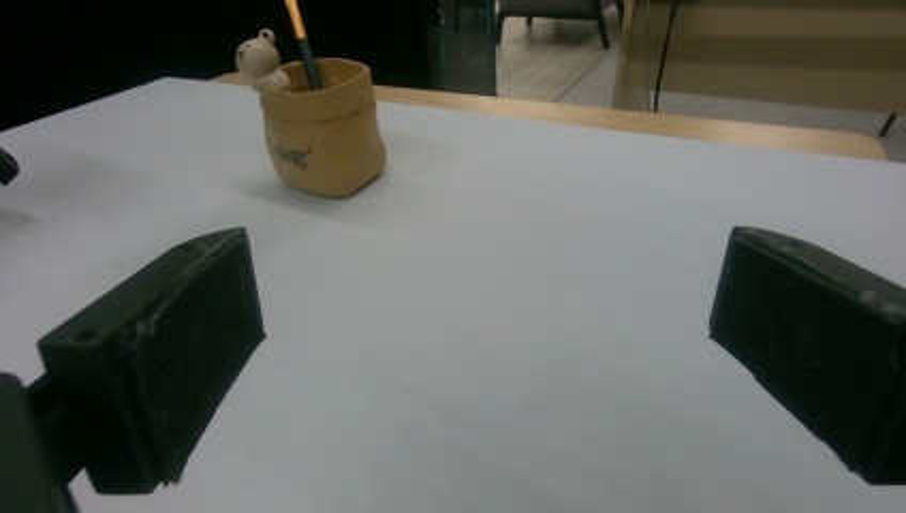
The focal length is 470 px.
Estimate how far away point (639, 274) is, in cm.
24.0
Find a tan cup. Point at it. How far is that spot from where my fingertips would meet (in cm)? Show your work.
Where the fingertips would meet: pixel (489, 283), depth ≈ 11.2 cm
Tan cup: pixel (321, 129), depth ≈ 29.9 cm
Ahead = object depth − fingertip depth = 29.9 − 11.2 = 18.7 cm
Right of the fingertips ≈ -9.3 cm
Down from the fingertips ≈ -8.8 cm
Straight-line distance = √(ahead² + right² + down²) = √(18.7² + (-9.3)² + (-8.8)²) = 22.7 cm
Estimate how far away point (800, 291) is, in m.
0.067
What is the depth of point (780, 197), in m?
0.285
